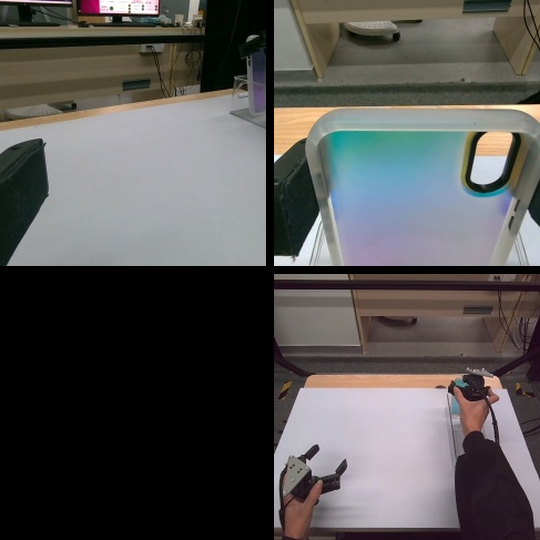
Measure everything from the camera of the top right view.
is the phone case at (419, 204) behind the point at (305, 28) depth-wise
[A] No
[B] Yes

A

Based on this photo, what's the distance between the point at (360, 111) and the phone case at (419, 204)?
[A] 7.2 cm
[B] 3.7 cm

B

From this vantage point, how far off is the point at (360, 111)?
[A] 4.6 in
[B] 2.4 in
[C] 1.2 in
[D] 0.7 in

B

